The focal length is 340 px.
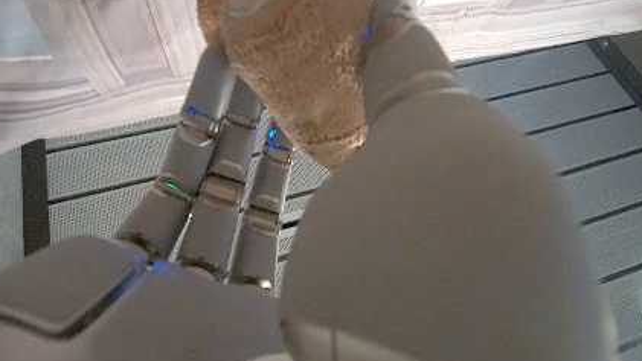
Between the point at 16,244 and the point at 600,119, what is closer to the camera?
the point at 16,244

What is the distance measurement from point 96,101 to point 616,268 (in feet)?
5.783

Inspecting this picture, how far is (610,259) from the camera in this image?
1434 mm

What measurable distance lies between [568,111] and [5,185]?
2.263 meters

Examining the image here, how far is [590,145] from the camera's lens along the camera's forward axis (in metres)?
1.673

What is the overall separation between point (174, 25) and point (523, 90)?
174.8 centimetres

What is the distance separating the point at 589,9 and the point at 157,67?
67.0cm

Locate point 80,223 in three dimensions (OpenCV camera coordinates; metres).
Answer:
(-0.821, 0.133, 1.046)

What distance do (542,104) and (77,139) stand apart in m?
1.981

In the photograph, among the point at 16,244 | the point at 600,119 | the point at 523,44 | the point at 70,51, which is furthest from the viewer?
the point at 600,119

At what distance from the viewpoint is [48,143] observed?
113.7cm

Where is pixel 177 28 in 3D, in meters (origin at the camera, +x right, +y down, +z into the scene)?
(-0.158, -0.153, 0.363)

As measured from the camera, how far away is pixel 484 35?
604 mm

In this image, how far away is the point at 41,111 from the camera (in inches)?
15.28

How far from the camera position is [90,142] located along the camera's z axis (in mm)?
1175

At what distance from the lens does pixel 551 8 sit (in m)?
0.590

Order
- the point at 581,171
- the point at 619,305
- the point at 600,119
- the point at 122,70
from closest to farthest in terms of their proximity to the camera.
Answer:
the point at 122,70, the point at 619,305, the point at 581,171, the point at 600,119

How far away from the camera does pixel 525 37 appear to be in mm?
639

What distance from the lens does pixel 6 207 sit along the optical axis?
3.051 ft

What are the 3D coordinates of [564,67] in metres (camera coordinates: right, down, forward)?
(1.152, -0.491, 1.856)

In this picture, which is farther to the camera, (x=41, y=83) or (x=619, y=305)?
(x=619, y=305)

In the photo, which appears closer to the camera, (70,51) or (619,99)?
(70,51)
